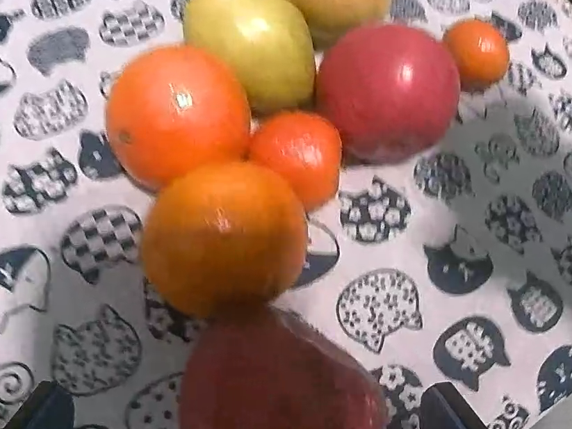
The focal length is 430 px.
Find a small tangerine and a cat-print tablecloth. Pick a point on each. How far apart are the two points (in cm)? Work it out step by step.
Small tangerine: at (296, 149), depth ≈ 17.6 cm
Cat-print tablecloth: at (454, 281), depth ≈ 19.5 cm
Gap across the image ≈ 10.1 cm
Depth gap = 19.5 - 17.6 = 1.9 cm
Straight-line distance = √(gap across the image² + depth gap²) = √(10.1² + 1.9²) = 10.3 cm
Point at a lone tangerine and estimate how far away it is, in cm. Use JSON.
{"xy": [475, 50], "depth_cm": 21.5}
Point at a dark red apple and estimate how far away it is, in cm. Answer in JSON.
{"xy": [280, 420], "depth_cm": 10.9}
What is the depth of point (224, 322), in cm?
13.9
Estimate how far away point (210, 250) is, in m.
0.142
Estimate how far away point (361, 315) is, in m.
0.191
